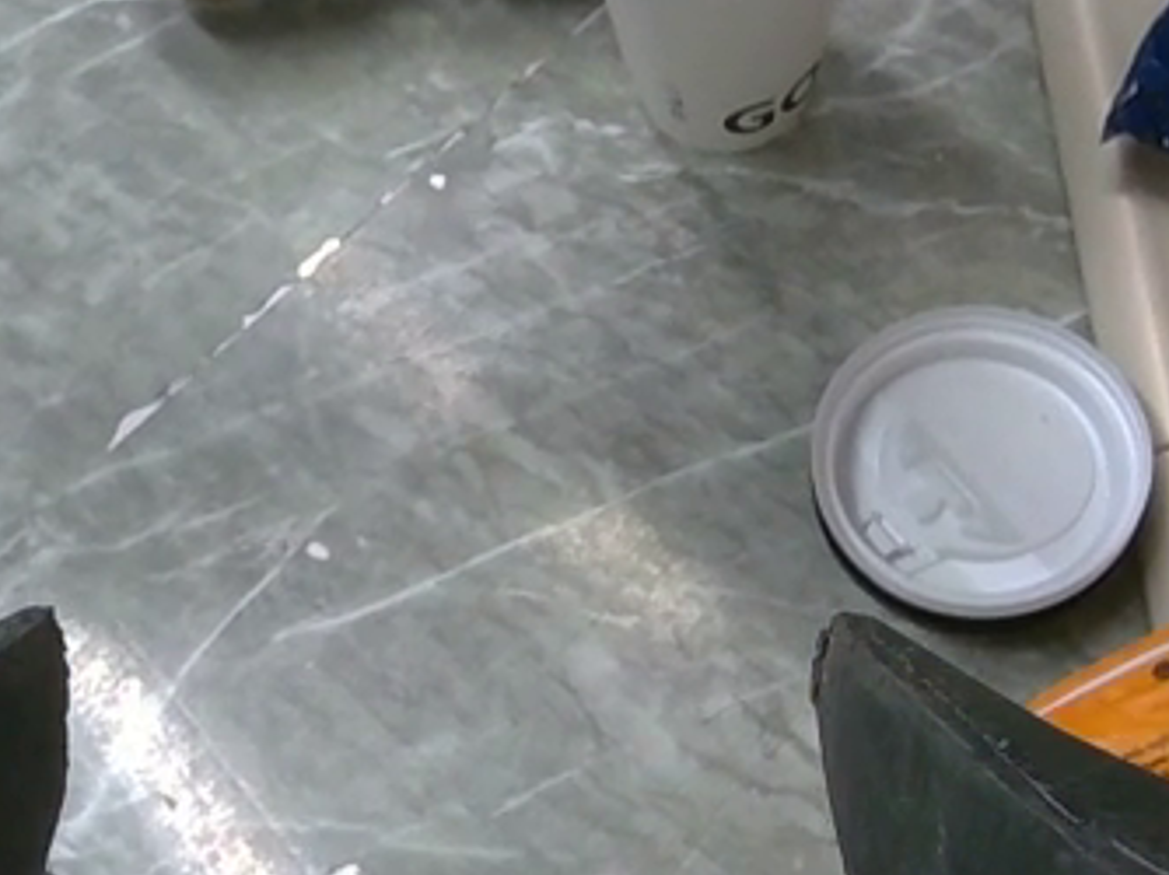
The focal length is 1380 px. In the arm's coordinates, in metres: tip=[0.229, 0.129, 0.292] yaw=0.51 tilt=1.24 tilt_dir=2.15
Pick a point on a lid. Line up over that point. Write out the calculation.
Lid: at (981, 446)
Going straight down, the gripper lands at: (662, 863)
Offset right in the picture ≈ 0.101 m
Offset up in the picture ≈ 0.114 m
Picture right, in the arm's axes = (cos(yaw), sin(yaw)) = (cos(0.51), sin(0.51)) = (0.873, 0.488)
Picture up, in the arm's axes = (-sin(yaw), cos(yaw)) = (-0.488, 0.873)
Move = offset right * picture right + offset up * picture up = 0.101 * (0.873, 0.488) + 0.114 * (-0.488, 0.873) = (0.033, 0.149) m
Target = tip + move = (0.229, 0.129) + (0.033, 0.149) = (0.262, 0.278) m
Distance to move = sqrt(0.033^2 + 0.149^2) = 0.153 m
Lined up to begin with (within 0.02 m)? 0.153 >= 0.02, so no
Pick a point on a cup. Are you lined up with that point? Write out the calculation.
Cup: at (719, 47)
Going straight down, the gripper lands at: (662, 863)
Offset right in the picture ≈ 0.033 m
Offset up in the picture ≈ 0.230 m
Picture right, in the arm's axes = (cos(yaw), sin(yaw)) = (cos(0.51), sin(0.51)) = (0.873, 0.488)
Picture up, in the arm's axes = (-sin(yaw), cos(yaw)) = (-0.488, 0.873)
Move = offset right * picture right + offset up * picture up = 0.033 * (0.873, 0.488) + 0.230 * (-0.488, 0.873) = (-0.083, 0.217) m
Target = tip + move = (0.229, 0.129) + (-0.083, 0.217) = (0.146, 0.346) m
Distance to move = sqrt((-0.083)^2 + 0.217^2) = 0.232 m
Lined up (within 0.02 m)? 0.232 >= 0.02, so no
